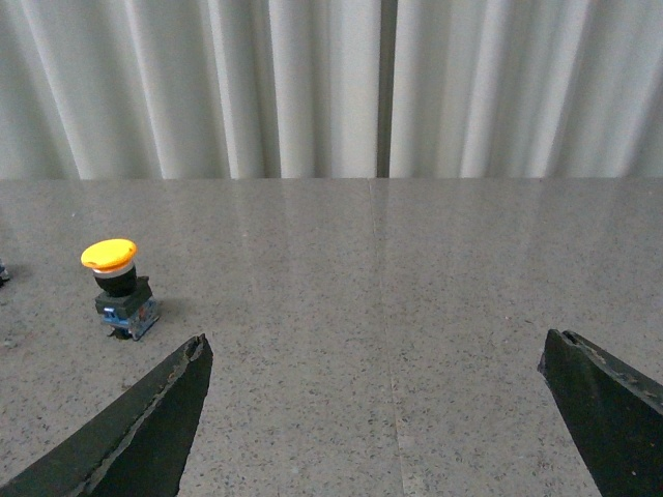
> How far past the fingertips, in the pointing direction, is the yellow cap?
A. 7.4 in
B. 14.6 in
A
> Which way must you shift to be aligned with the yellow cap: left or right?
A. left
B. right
A
